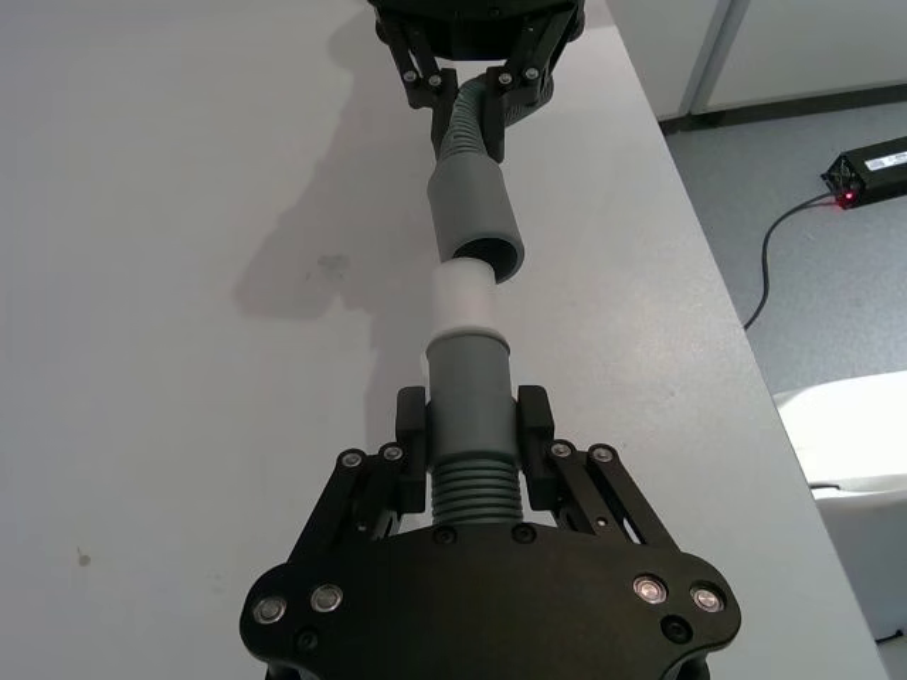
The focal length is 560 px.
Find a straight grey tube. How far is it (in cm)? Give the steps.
Position in the image: (474, 206)
Opposite edges: (428, 194), (502, 175)
Size in pixels = sqrt((502 - 428)**2 + (194 - 175)**2) = 76 px
Actual size ~ 2.8 cm
Depth = focal length * actual size / size in pixels = 560 * 2.8 / 76 = 20.6 cm
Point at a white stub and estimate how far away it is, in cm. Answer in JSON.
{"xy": [462, 301], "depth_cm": 17.7}
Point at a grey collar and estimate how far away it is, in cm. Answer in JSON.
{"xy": [468, 384], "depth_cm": 16.4}
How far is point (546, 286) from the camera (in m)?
0.29
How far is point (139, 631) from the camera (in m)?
0.23
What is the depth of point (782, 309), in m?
1.18
